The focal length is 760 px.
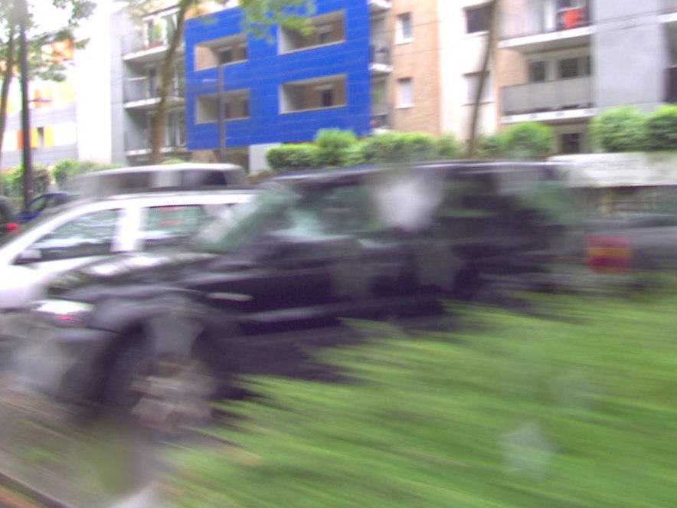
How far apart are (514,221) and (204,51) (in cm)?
3929

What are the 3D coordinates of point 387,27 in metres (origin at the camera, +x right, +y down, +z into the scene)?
(2.23, -9.73, 33.19)

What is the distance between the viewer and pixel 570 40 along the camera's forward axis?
27907 mm

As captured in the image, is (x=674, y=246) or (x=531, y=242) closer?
(x=531, y=242)

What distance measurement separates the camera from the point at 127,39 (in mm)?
44272

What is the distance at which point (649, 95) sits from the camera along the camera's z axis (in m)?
24.4

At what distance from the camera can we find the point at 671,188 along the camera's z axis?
24.7ft

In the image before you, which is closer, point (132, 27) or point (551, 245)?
point (551, 245)

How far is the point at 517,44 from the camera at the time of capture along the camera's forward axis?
29207 millimetres

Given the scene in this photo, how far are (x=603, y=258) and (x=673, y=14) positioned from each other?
2254 cm

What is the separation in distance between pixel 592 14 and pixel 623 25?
4.26 ft

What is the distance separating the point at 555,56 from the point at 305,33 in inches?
464

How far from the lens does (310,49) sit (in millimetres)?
34372

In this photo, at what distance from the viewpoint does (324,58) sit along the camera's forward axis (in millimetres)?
33895

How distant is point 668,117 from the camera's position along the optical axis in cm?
2087

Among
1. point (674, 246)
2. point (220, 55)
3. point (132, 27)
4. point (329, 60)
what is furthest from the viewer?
point (132, 27)

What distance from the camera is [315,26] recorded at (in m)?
36.3

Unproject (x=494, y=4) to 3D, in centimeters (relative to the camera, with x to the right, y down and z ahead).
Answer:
(285, -439, 1355)

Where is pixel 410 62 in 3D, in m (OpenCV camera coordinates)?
(3.18, -8.13, 32.84)

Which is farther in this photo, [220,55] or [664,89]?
[220,55]

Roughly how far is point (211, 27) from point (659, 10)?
24145 millimetres

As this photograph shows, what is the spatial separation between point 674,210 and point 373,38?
2639 centimetres

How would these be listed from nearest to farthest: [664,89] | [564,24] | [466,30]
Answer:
[664,89]
[564,24]
[466,30]
